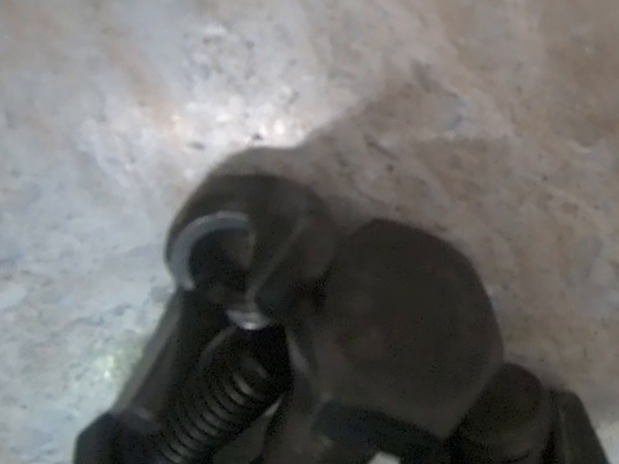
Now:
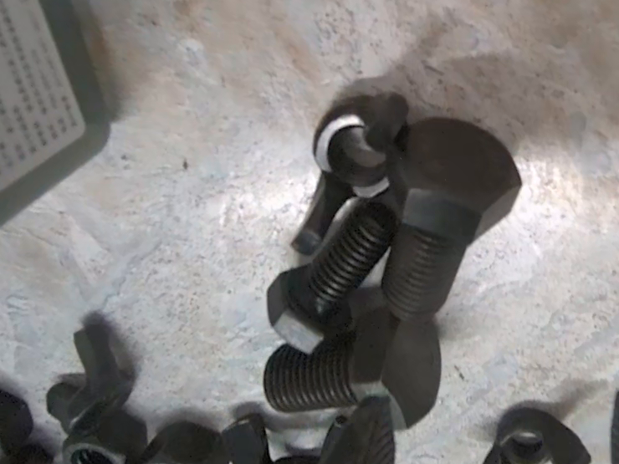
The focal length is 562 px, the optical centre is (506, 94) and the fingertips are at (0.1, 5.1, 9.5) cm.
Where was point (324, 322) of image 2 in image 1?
out of view
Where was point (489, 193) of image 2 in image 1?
[455, 387]
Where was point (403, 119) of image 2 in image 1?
[328, 245]
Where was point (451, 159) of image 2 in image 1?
[400, 329]
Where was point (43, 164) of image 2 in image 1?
out of view
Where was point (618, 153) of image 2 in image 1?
out of view
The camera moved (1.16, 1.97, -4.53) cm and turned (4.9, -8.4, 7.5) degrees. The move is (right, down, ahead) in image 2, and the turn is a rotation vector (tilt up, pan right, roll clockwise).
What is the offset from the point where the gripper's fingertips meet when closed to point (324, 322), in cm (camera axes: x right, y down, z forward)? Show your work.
Same point in image 1: out of view, so can't triangulate
Estimated depth ≈ 13.0 cm
Right of the camera ≈ -4.2 cm
Down from the camera ≈ 4.9 cm
From the fingertips = (right, down, depth) − fingertips = (-4.2, 4.9, 13.0) − (0.1, 5.1, 9.5) = (-4.3, -0.2, 3.5) cm
Between the fingers? no
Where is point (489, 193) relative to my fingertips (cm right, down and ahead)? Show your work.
Same point in image 1: (455, 387)
Lens distortion: small
With the camera's turn undone = (455, 387) rotated by (-4.9, 8.4, -7.5) degrees = (581, 451)
Parallax in y = 451 − 193 = 258 px
Pixels from centre = 451 − 94 = 357 px
Depth = (focal length × move down − pixels from centre × move ahead) ÷ parallax = (562 × 1.97 − 357 × (-4.53)) ÷ 258 = (1107.14 − (-1617.21)) ÷ 258 = 2724.35 ÷ 258 = 10.6 cm
Right of the camera ≈ -0.3 cm
Down from the camera ≈ 1.7 cm
From the fingertips = (right, down, depth) − fingertips = (-0.3, 1.7, 10.6) − (0.1, 5.1, 9.5) = (-0.4, -3.4, 1.1) cm
Between the fingers? no
